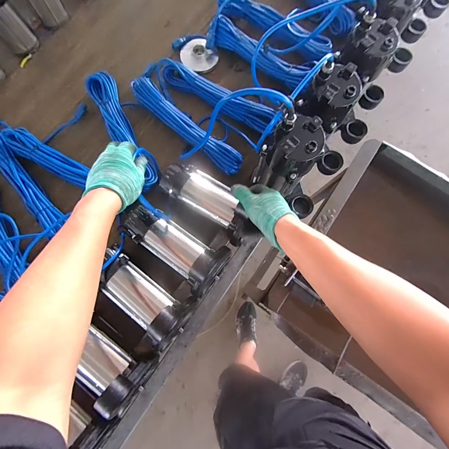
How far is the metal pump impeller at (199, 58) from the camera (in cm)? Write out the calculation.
Opposite edges: (187, 42), (210, 71)
True size ≈ 10.6 cm
Size in pixels = sqrt((210 - 187)^2 + (71 - 42)^2) = 37 px
Focal length ≈ 240 px
Depth = focal length * true size / size in pixels = 240 * 10.6 / 37 = 68.8 cm
